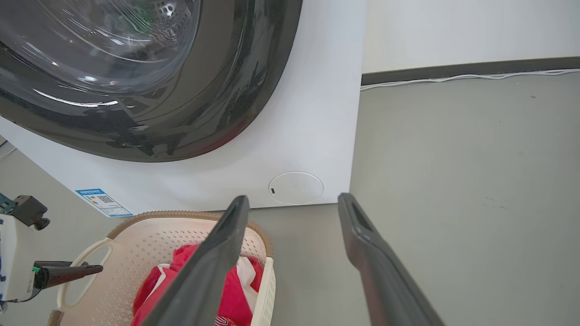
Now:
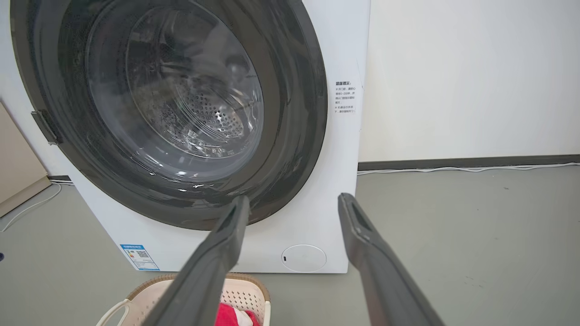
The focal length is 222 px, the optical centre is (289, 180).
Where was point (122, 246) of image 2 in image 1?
[79, 192]
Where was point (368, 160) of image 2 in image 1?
[372, 70]
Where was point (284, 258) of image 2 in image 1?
[272, 190]
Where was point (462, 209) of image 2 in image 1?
[482, 122]
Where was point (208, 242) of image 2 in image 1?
on the gripper
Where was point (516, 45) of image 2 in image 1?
out of view
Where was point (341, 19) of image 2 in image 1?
out of view
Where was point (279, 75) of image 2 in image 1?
out of view
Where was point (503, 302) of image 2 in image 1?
[526, 225]
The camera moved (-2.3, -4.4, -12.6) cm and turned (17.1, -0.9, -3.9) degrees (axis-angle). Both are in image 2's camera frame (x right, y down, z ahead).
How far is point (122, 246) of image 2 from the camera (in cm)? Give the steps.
Same point in image 1: (79, 192)
Lens distortion: too large to triangulate
Depth: about 62.4 cm
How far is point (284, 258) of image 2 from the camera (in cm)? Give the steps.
Same point in image 1: (272, 190)
Lens distortion: small
With the camera's turn undone = (272, 190) rotated by (-17.1, 0.9, 3.9) degrees = (272, 258)
Disparity in x = 272 - 284 = -12 px
Pixels from centre = 272 - 289 = -17 px
Depth = (focal length * move right - pixels from centre * move ahead) / disparity = (222 * (-2.3) - (-17) * (-12.6)) / (-12) = (-510.6 - 214.2) / (-12) = -724.8 / (-12) = 60.4 cm
